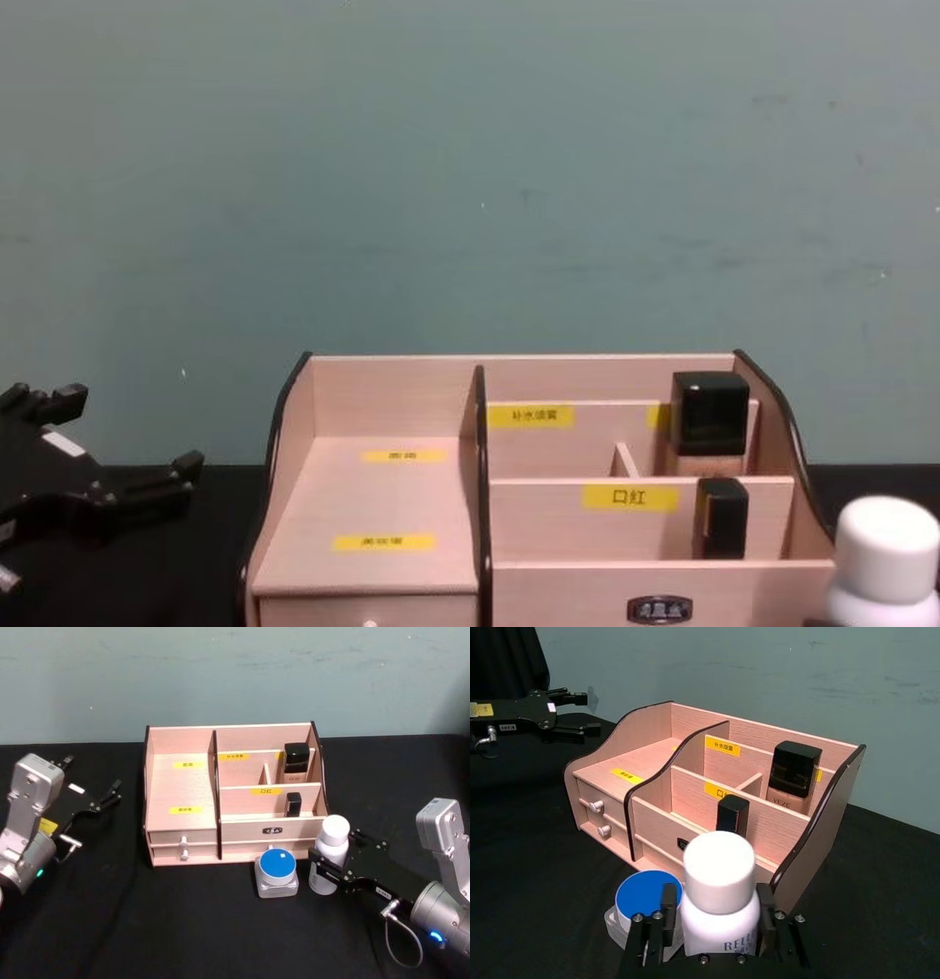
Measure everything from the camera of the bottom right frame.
Which one's nearer, the watermelon frost near column 642, row 898 or the white cap near column 721, row 865? The white cap
Which one's nearer, pixel column 792, row 833 or pixel column 545, row 799? Pixel column 792, row 833
Which one's nearer, pixel column 757, row 828 or pixel column 561, row 708? Pixel column 757, row 828
Which one's nearer, pixel column 551, row 784 or pixel column 756, row 818? Pixel column 756, row 818
Range to pixel column 903, row 951? A rough figure will do. 0.25m
